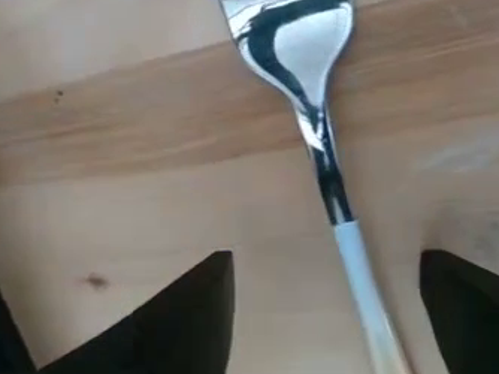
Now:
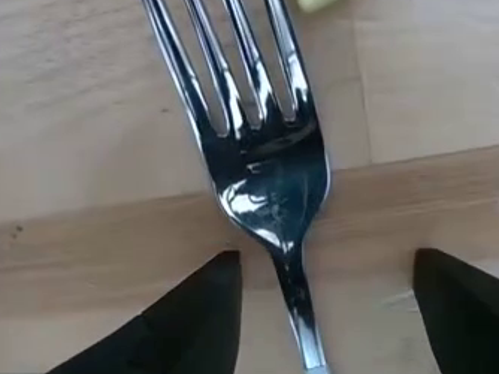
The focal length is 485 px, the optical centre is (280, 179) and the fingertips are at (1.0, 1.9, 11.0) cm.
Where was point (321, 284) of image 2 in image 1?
[352, 140]
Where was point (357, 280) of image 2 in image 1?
[394, 134]
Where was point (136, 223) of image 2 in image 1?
[164, 84]
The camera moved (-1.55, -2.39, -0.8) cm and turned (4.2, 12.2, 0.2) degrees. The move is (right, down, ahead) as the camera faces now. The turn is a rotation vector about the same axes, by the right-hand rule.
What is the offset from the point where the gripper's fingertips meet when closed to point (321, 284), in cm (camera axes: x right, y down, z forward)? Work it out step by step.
Same point in image 1: (352, 140)
Lens distortion: small
With the camera's turn undone = (352, 140) rotated by (-4.2, -12.2, -0.2) degrees = (248, 176)
Parallax in y = 176 − 284 = -108 px
Pixels from centre = 176 − 179 = -3 px
Depth = (focal length × move down − pixels from centre × move ahead) ÷ parallax = (485 × (-2.39) − (-3) × (-0.8)) ÷ (-108) = (-1159.15 − 2.4) ÷ (-108) = -1161.55 ÷ (-108) = 10.8 cm
Right of the camera = (x − centre x) × depth ÷ focal length = (321 − 280) × 10.8 ÷ 485 = 0.9 cm
Down from the camera = (y − centre y) × depth ÷ focal length = (284 − 179) × 10.8 ÷ 485 = 2.3 cm
Offset = (right, down, depth) − fingertips = (0.9, 2.3, 10.8) − (1.0, 1.9, 11.0) = (-0.1, 0.4, -0.2) cm
Between the fingers? yes
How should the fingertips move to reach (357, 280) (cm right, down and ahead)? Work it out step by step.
Same point in image 1: (394, 134)
Lens distortion: small
With the camera's turn undone = (394, 134) rotated by (-4.2, -12.2, -0.2) degrees = (288, 170)
Parallax in y = 170 − 280 = -110 px
Pixels from centre = 170 − 179 = -9 px
Depth = (focal length × move down − pixels from centre × move ahead) ÷ parallax = (485 × (-2.39) − (-9) × (-0.8)) ÷ (-110) = (-1159.15 − 7.2) ÷ (-110) = -1166.35 ÷ (-110) = 10.6 cm
Right of the camera = (x − centre x) × depth ÷ focal length = (357 − 280) × 10.6 ÷ 485 = 1.7 cm
Down from the camera = (y − centre y) × depth ÷ focal length = (280 − 179) × 10.6 ÷ 485 = 2.2 cm
Offset = (right, down, depth) − fingertips = (1.7, 2.2, 10.6) − (1.0, 1.9, 11.0) = (0.7, 0.3, -0.4) cm
Between the fingers? yes
